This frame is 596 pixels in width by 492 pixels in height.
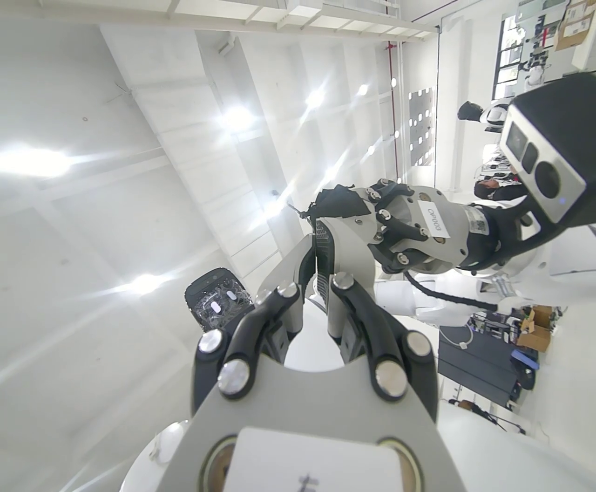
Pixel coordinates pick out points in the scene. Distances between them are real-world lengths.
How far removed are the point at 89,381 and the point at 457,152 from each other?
10.285 metres

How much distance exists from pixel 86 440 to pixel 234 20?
8168mm

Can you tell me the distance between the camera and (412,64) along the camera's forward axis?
680.9 cm

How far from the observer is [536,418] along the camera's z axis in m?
3.551

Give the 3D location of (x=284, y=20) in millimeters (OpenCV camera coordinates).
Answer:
(-704, -4726, 4683)

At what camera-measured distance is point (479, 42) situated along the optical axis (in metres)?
5.501

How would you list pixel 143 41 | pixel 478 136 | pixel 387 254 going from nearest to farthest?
pixel 387 254 < pixel 143 41 < pixel 478 136

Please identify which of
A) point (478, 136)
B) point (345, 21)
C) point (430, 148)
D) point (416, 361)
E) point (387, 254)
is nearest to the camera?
point (416, 361)

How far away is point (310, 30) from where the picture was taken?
5224 mm

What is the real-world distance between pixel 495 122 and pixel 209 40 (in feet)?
18.019

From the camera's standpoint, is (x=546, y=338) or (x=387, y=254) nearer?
(x=387, y=254)

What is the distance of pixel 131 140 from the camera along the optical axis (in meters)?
4.171

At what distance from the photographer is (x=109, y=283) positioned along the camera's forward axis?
3.797 m

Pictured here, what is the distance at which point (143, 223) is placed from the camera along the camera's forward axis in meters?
4.372

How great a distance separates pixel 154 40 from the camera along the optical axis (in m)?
3.706

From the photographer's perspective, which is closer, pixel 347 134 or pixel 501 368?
pixel 501 368

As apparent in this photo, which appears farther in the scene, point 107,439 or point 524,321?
point 107,439

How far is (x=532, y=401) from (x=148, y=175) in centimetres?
856.2

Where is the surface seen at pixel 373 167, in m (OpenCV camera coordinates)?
(2.053, -2.206, 7.366)

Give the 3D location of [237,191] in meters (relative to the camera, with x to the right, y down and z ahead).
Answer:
(-2.045, -1.013, 5.415)

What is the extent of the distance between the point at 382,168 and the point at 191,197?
6265mm

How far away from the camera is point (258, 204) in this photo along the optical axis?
18.965 feet

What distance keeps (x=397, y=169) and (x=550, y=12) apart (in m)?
4.707
